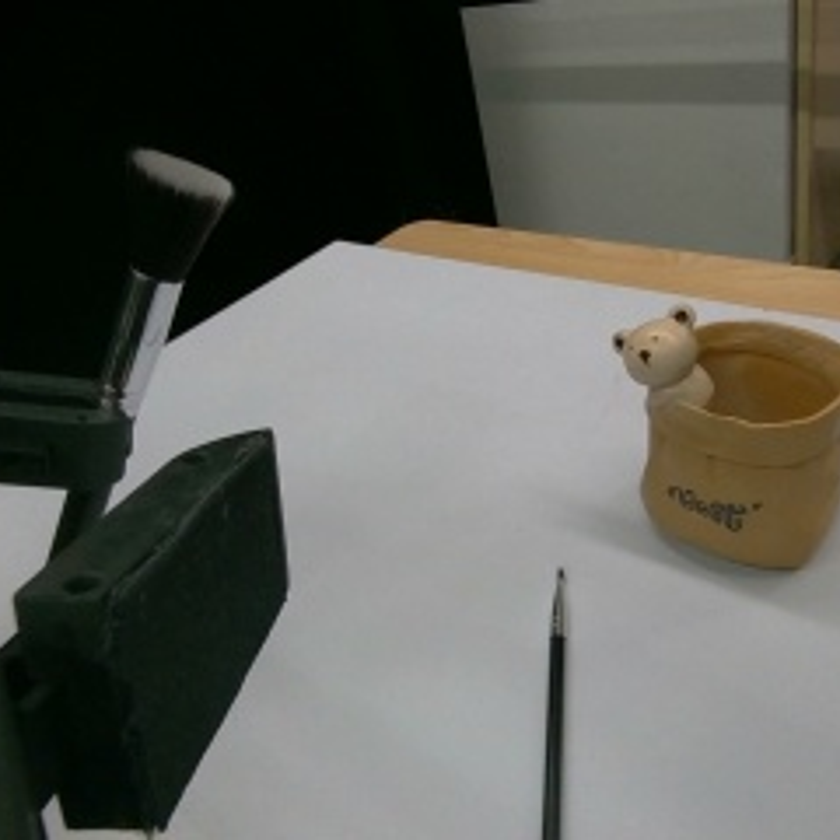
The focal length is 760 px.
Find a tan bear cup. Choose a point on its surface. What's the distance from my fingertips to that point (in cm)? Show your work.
Where the fingertips would meet: pixel (583, 463), depth ~ 11.2 cm
Tan bear cup: pixel (743, 470), depth ~ 27.6 cm
Forward = object depth - fingertip depth = 27.6 - 11.2 = 16.4 cm
Right of the fingertips ~ 7.1 cm
Down from the fingertips ~ 1.2 cm
Straight-line distance = sqrt(forward**2 + right**2 + down**2) = sqrt(16.4**2 + 7.1**2 + 1.2**2) = 17.9 cm
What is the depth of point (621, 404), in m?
0.416
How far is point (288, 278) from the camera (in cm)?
64.2
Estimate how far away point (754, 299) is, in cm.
51.3
